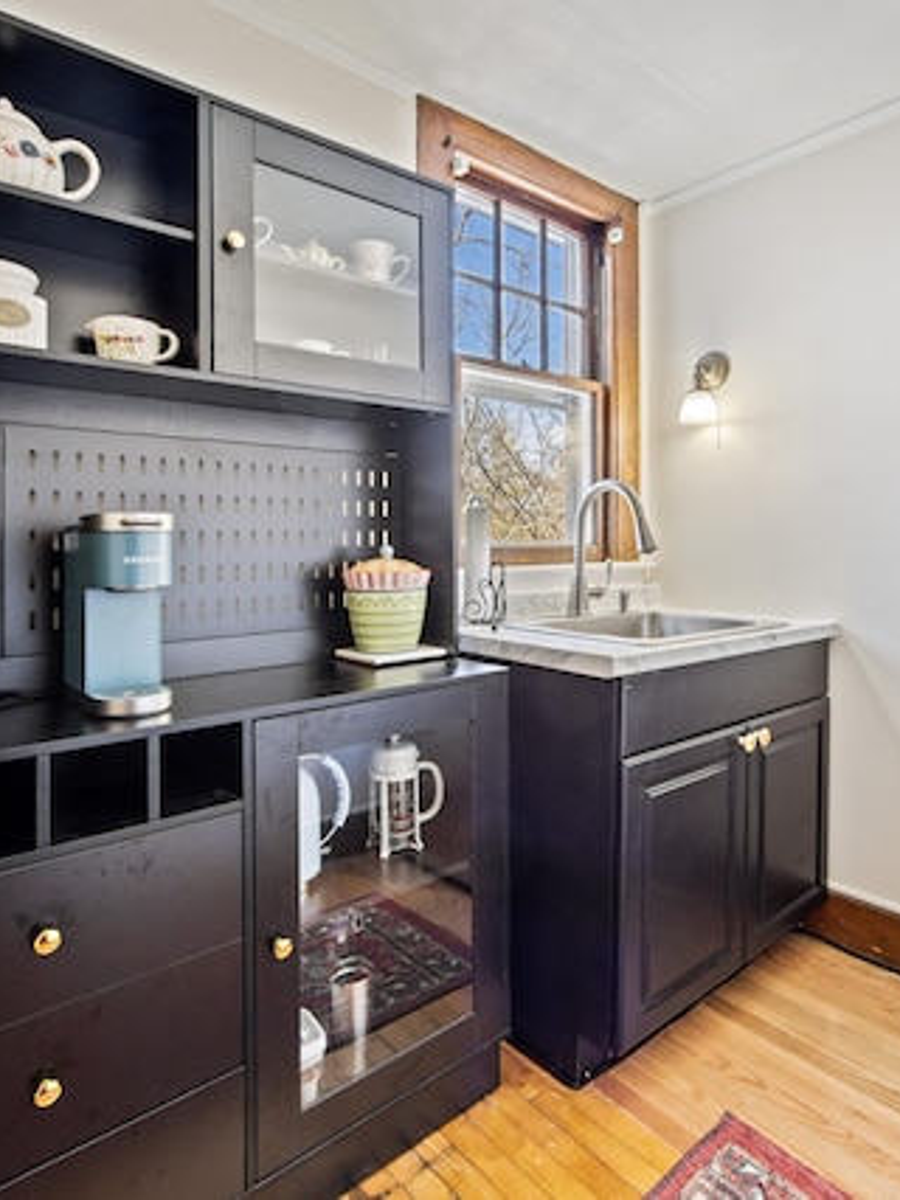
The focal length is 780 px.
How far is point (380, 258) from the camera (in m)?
1.651
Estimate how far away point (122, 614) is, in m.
1.285
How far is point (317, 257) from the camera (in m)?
1.559
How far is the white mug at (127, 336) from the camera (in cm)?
135.7
